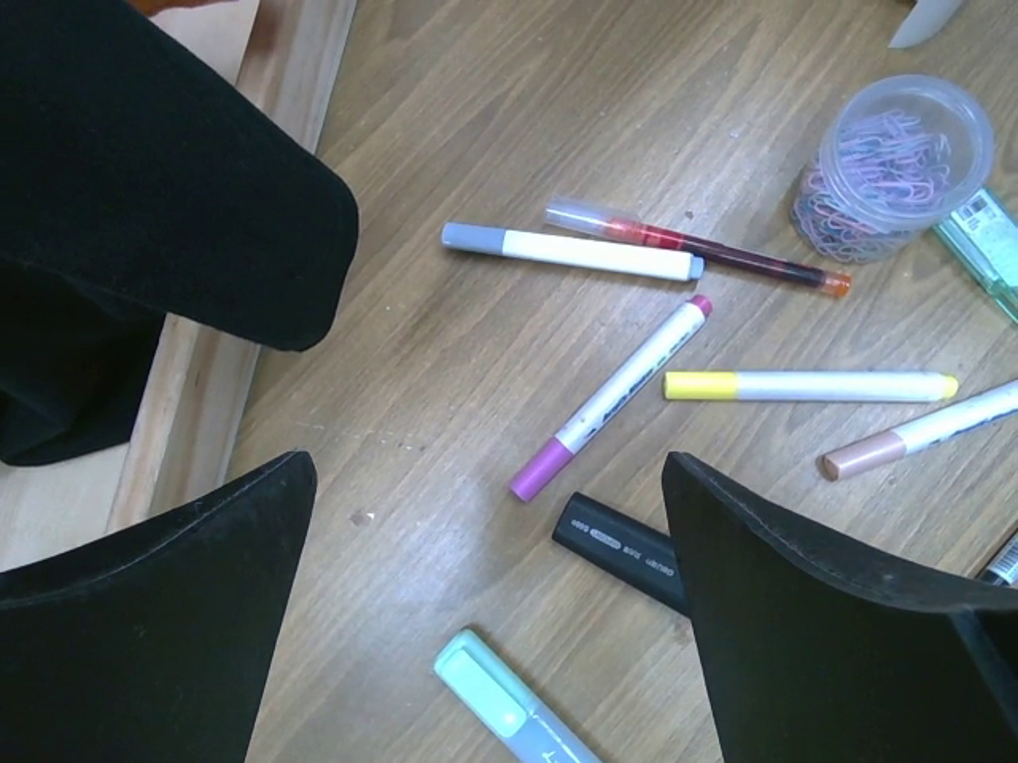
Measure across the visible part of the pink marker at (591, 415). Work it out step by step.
Real size ≈ 12.2 cm
Endpoints: (515, 494), (707, 299)
Size in pixels = √((707 − 515)² + (494 − 299)²) = 274 px
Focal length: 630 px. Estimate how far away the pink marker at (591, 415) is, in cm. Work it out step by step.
Distance from the camera = focal length × real size / size in pixels = 630 × 12.2 / 274 = 28.1 cm
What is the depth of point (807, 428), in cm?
27.6
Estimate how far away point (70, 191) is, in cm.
11.9
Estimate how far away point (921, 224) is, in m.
0.238
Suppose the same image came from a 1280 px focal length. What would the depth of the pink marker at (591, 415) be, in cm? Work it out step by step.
Distance from the camera = focal length × real size / size in pixels = 1280 × 12.2 / 274 = 57.0 cm
